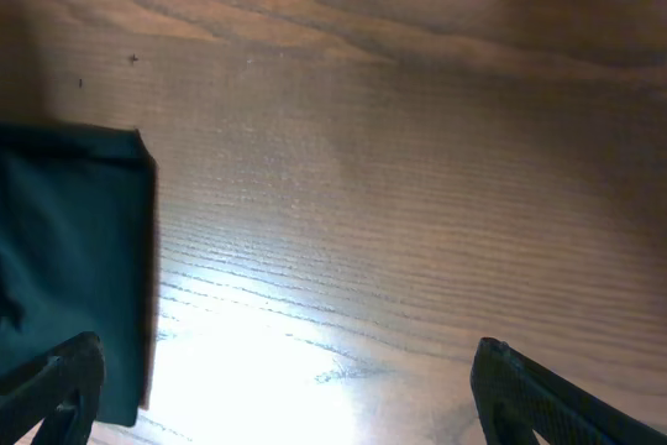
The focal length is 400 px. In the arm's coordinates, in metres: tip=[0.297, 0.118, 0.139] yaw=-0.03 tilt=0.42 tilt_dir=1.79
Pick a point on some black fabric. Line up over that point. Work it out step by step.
Black fabric: pixel (26, 214)
Going straight down, the gripper lands at: (316, 272)
Gap right in the picture ≈ -0.188 m
Gap up in the picture ≈ 0.033 m
Picture right, in the arm's axes = (cos(yaw), sin(yaw)) = (cos(-0.03), sin(-0.03)) = (1.000, -0.030)
Picture up, in the arm's axes = (-sin(yaw), cos(yaw)) = (0.030, 1.000)
Move = gap right * picture right + gap up * picture up = -0.188 * (1.000, -0.030) + 0.033 * (0.030, 1.000) = (-0.187, 0.039) m
New position = tip + move = (0.297, 0.118) + (-0.187, 0.039) = (0.110, 0.157) m
Distance to move = sqrt((-0.187)^2 + 0.039^2) = 0.191 m
Lined up already (within 0.02 m)? 0.191 >= 0.02, so no
